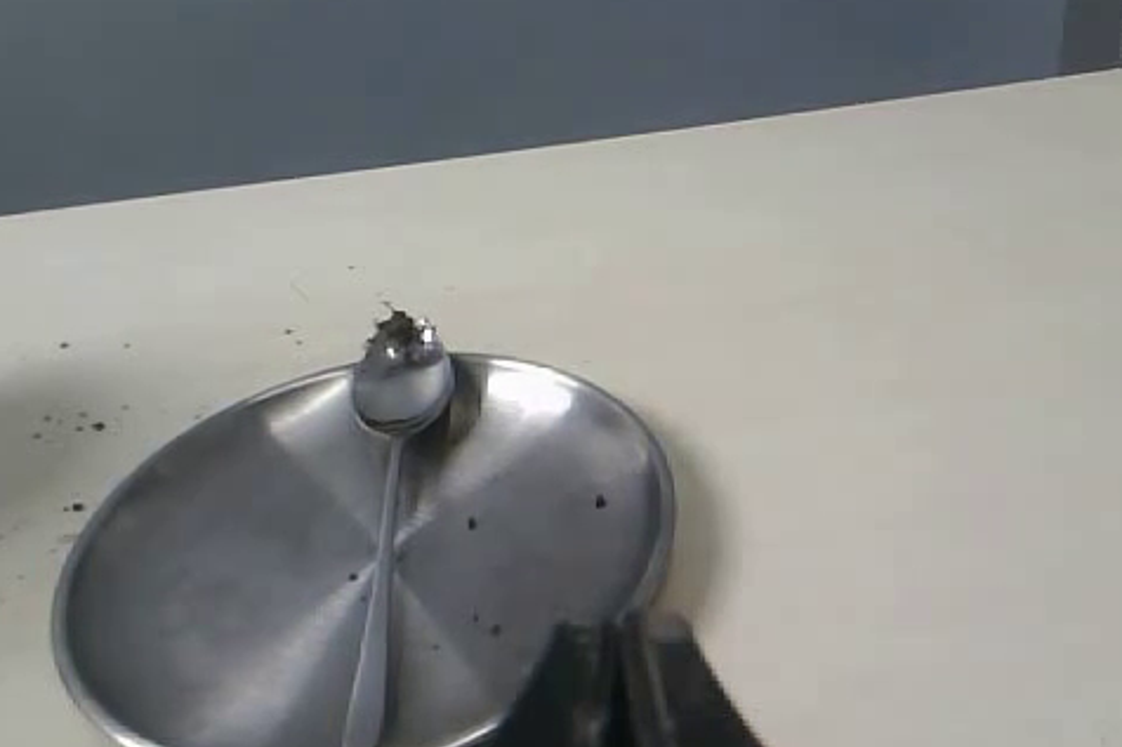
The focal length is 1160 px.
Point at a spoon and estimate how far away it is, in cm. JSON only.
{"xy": [401, 378], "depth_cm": 44.4}
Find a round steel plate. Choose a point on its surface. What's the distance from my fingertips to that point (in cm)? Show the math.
Where the fingertips would meet: pixel (621, 698), depth ≈ 12.0 cm
Round steel plate: pixel (213, 587), depth ≈ 39.8 cm
Forward = object depth - fingertip depth = 39.8 - 12.0 = 27.8 cm
Right of the fingertips ≈ -14.0 cm
Down from the fingertips ≈ 3.6 cm
Total distance = √(forward² + right² + down²) = √(27.8² + (-14.0)² + 3.6²) = 31.3 cm
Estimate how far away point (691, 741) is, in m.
0.09
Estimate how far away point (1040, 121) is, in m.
0.66
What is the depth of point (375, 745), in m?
0.34
